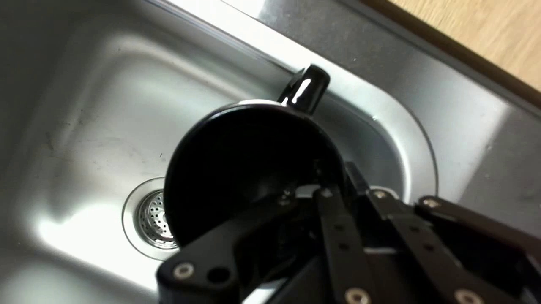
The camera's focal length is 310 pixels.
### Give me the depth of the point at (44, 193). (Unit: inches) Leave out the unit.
16.2

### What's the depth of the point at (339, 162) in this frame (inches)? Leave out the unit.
6.0

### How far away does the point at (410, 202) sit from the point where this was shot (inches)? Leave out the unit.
11.4

